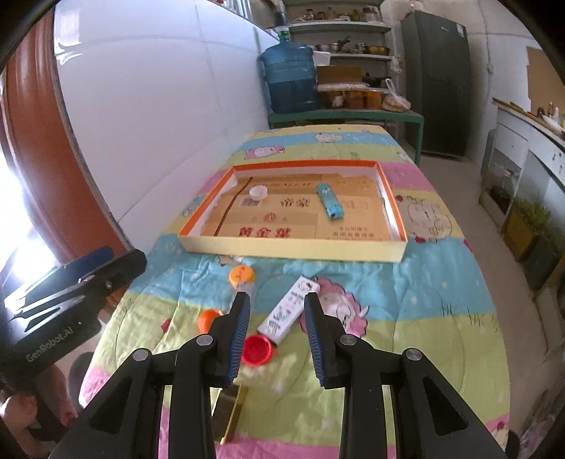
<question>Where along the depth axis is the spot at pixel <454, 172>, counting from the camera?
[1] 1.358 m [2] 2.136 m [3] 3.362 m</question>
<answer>1</answer>
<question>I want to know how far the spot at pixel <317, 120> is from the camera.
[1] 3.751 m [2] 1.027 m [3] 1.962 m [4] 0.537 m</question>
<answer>2</answer>
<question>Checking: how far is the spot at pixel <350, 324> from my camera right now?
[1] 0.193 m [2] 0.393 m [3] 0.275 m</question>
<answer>1</answer>
